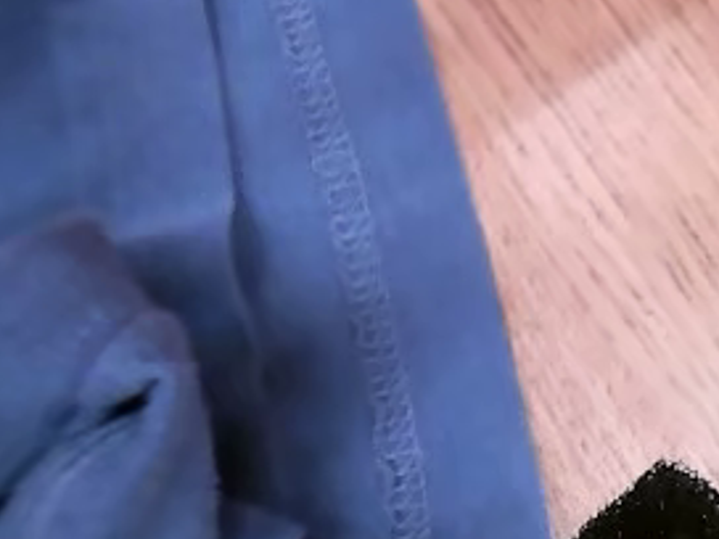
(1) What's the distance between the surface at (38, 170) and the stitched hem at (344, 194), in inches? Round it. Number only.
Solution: 2
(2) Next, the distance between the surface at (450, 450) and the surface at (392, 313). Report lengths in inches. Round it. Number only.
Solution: 1
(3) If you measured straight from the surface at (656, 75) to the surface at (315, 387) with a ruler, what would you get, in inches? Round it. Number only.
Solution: 3
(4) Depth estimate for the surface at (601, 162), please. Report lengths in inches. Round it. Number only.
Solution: 6
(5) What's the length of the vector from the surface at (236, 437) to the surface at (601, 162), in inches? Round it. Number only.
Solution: 3
